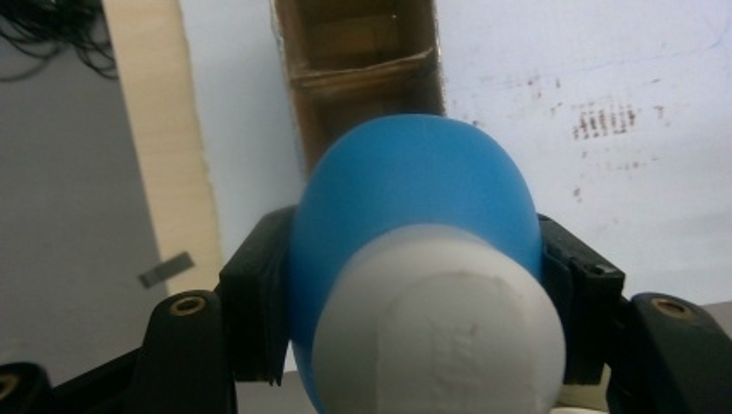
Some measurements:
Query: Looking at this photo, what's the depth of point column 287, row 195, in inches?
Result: 16.5in
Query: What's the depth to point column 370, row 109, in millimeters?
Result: 400mm
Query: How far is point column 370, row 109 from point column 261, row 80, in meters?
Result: 0.123m
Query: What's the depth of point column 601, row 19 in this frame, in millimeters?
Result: 410mm
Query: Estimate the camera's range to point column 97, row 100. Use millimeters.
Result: 965mm
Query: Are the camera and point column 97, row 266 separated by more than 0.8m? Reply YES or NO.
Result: YES
